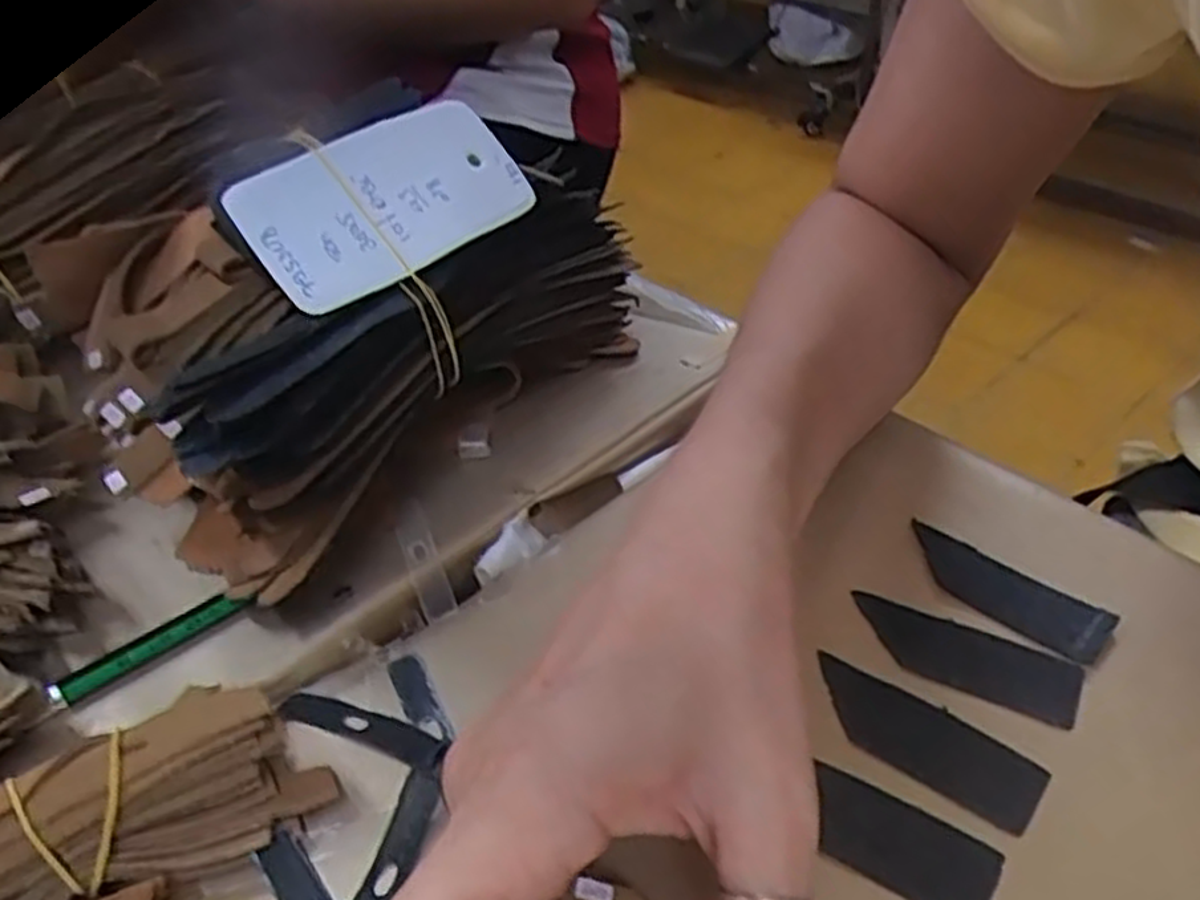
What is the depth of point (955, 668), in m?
0.275
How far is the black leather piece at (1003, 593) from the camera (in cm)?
29.4
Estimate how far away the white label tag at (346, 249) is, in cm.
32.9
